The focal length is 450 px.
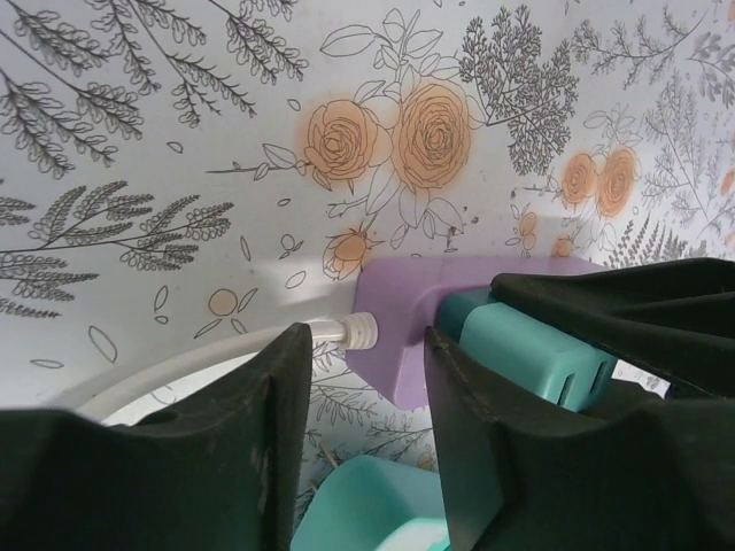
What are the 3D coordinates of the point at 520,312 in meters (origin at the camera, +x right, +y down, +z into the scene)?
(0.049, 0.011, 0.141)

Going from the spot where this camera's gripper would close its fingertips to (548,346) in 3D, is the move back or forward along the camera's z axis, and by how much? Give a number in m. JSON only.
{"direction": "back", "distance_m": 0.025}

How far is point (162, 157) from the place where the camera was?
0.121 meters

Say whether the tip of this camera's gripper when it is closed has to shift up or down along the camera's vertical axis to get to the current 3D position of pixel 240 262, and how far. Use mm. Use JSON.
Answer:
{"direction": "up", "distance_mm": 23}

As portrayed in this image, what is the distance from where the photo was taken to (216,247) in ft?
0.448

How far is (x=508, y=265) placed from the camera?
0.202m

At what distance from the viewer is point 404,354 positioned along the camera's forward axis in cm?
15.1

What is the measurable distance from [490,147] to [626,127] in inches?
4.40

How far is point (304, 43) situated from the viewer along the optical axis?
133mm

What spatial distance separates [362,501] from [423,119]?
13.7 centimetres

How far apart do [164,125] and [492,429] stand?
10.9 cm

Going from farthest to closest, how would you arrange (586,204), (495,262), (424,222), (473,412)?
1. (586,204)
2. (495,262)
3. (424,222)
4. (473,412)

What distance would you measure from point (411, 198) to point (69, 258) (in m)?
0.115

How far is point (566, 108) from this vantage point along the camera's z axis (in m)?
0.212

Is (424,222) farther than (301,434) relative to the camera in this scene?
Yes

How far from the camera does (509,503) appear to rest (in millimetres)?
62

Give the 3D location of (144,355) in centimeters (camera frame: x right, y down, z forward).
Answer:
(-6.5, 2.4, 13.4)

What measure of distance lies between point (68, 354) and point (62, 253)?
0.029m

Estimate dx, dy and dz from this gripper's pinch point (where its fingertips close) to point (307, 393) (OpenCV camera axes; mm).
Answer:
(-19, 19, -3)

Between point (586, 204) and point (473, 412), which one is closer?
point (473, 412)

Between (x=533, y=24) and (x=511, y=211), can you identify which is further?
(x=511, y=211)

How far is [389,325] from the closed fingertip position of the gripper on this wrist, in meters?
0.010

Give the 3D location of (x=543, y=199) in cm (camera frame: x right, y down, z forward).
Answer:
(9.0, -3.9, 22.4)

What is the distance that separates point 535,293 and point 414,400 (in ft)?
0.185

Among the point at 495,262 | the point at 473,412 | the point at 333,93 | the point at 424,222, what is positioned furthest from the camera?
the point at 495,262

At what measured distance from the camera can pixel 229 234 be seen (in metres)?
0.138

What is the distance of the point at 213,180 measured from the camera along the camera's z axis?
13.0 centimetres
